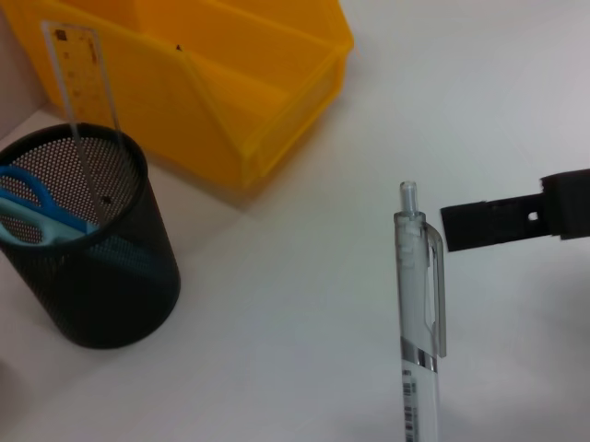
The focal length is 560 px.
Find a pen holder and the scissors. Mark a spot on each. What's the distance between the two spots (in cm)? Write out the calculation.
Pen holder: at (107, 284), depth ≈ 28.2 cm
Scissors: at (60, 227), depth ≈ 29.3 cm
Difference in the image plane ≈ 4.0 cm
Depth difference = 29.3 − 28.2 = 1.1 cm
Distance = √(difference in the image plane² + depth difference²) = √(4.0² + 1.1²) = 4.1 cm
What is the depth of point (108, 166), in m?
0.304
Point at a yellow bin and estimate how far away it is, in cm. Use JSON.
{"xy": [212, 101], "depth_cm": 31.9}
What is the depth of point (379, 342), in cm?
32.6
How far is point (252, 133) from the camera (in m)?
0.343
